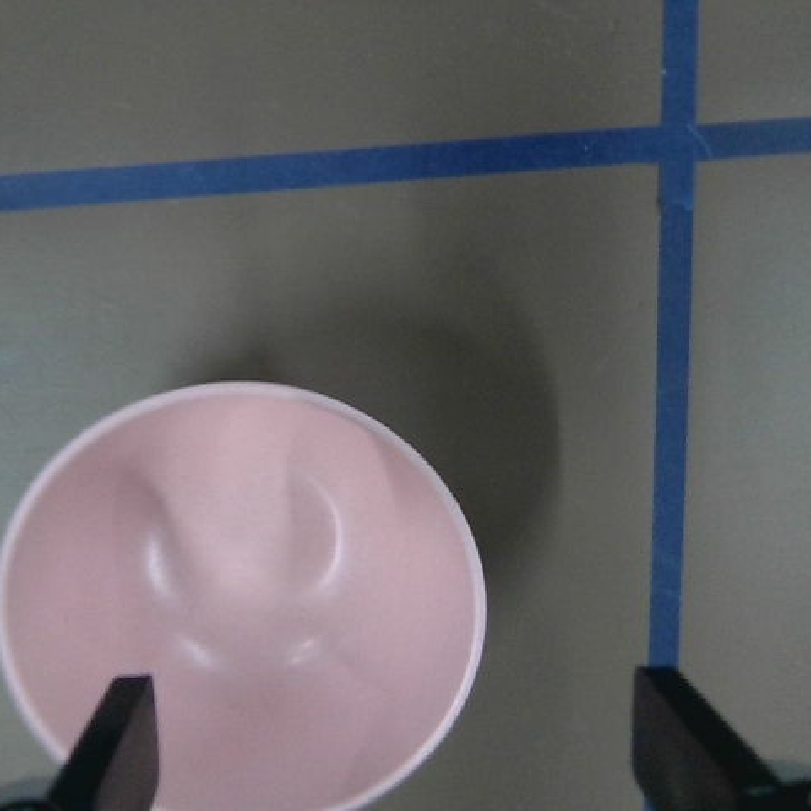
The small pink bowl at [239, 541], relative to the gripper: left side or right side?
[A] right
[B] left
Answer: [B]
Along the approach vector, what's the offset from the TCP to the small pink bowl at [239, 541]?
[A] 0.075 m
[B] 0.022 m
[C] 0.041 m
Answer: [A]
